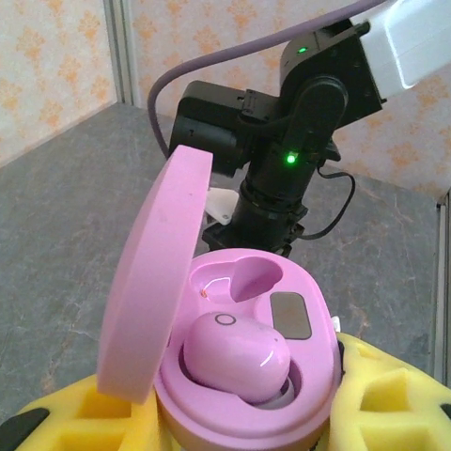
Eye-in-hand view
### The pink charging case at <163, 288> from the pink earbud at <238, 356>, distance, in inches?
0.9 inches or so.

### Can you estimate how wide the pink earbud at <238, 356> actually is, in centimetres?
The pink earbud at <238, 356>: about 1.4 centimetres.

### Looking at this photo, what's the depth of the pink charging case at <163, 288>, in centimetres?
Somewhere near 5.0 centimetres.

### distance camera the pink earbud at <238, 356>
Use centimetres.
Roughly 6.5 centimetres.

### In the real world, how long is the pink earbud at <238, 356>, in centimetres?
My estimate is 2.0 centimetres.

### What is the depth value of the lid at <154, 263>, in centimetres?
I'd say 5.1 centimetres.

